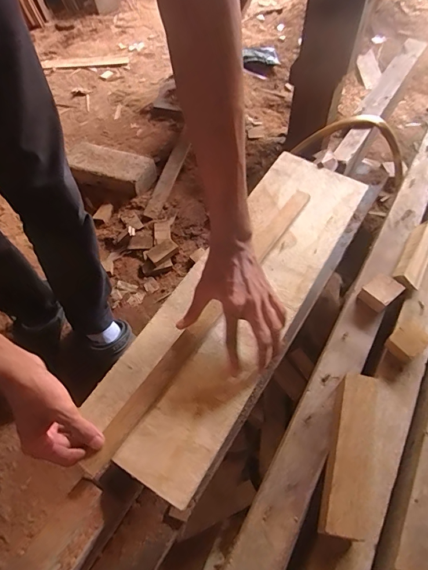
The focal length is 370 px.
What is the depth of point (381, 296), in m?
0.523
